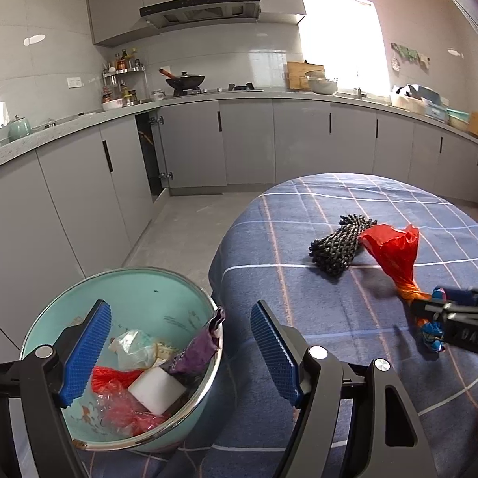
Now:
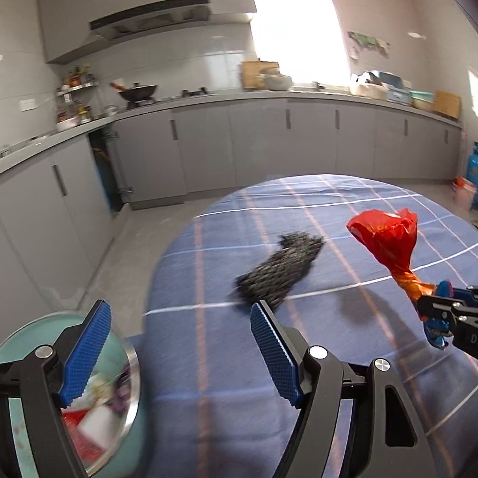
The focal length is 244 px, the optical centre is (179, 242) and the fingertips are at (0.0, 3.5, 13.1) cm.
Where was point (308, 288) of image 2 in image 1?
[366, 261]
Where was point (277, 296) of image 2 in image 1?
[345, 260]
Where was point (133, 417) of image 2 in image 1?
[218, 365]
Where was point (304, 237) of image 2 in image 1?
[362, 218]
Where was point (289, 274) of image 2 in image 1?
[354, 244]
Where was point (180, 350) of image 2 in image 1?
[266, 300]
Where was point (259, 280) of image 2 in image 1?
[332, 245]
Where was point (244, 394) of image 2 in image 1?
[326, 337]
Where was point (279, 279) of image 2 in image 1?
[347, 247]
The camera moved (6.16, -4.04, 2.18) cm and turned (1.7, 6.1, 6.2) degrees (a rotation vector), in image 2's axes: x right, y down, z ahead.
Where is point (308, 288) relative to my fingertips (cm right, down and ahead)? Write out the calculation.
Match in image 1: (366, 261)
Lens distortion: too large to triangulate
Depth by eye ≈ 22.6 cm
Right of the camera ≈ 13.5 cm
Down from the camera ≈ 4.7 cm
From the fingertips = (right, down, depth) - fingertips = (13.5, 4.7, 22.6) - (0.0, 3.5, 13.1) = (13.5, 1.2, 9.5) cm
Is that point where the fingertips would close? no
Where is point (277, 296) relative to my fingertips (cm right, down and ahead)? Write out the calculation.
Match in image 1: (345, 260)
Lens distortion: too large to triangulate
Depth by eye ≈ 19.9 cm
Right of the camera ≈ 8.6 cm
Down from the camera ≈ 4.7 cm
From the fingertips = (right, down, depth) - fingertips = (8.6, 4.7, 19.9) - (0.0, 3.5, 13.1) = (8.6, 1.2, 6.8) cm
Is that point where the fingertips would close? no
